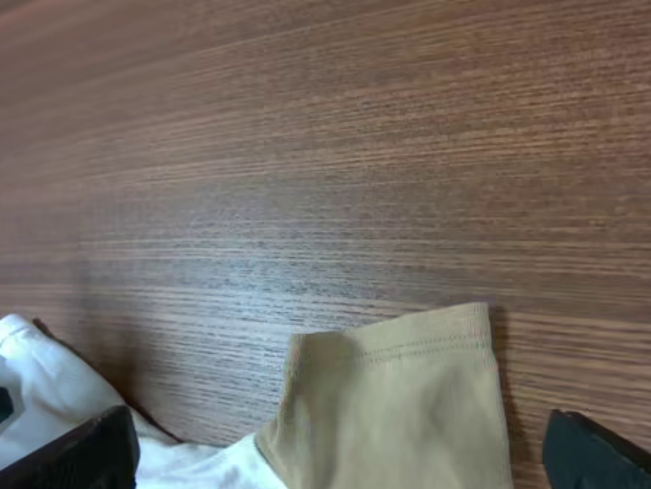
Query: Starting from the current fingertip position, how should the arm move in the gripper frame to reach the white cloth located at x=203, y=483?
Result: Left by 5.6 cm, down by 7.9 cm and forward by 5.3 cm
